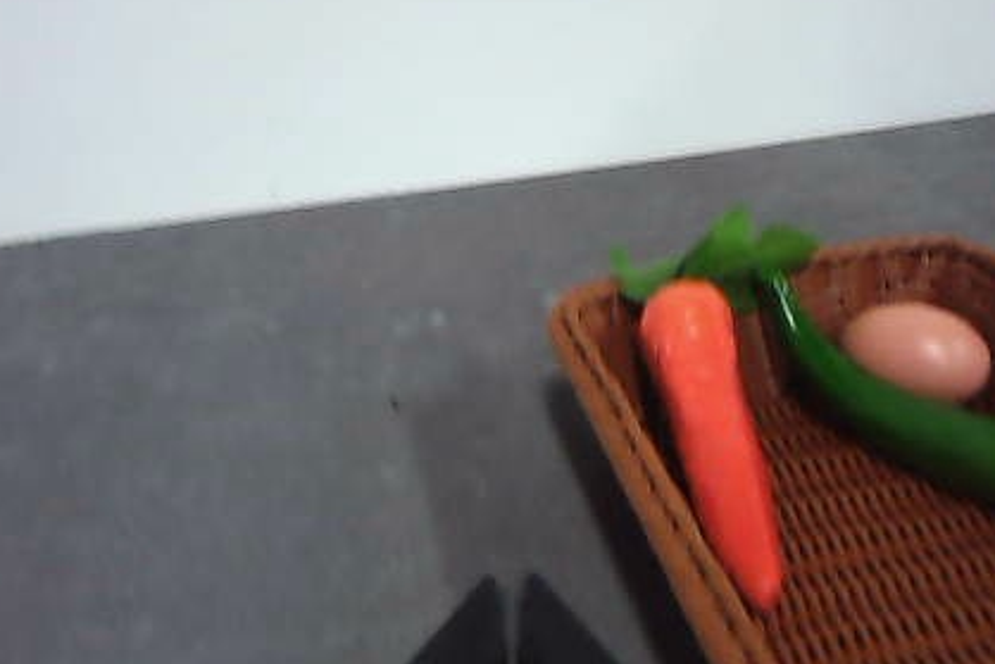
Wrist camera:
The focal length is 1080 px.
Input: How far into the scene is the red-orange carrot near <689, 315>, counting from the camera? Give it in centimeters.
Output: 42.0 centimeters
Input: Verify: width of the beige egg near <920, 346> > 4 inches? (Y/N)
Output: N
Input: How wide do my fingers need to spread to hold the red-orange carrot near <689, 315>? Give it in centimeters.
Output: 2.8 centimeters
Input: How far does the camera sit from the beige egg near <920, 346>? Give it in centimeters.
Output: 43.2 centimeters
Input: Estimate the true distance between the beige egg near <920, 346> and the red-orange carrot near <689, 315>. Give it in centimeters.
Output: 9.5 centimeters
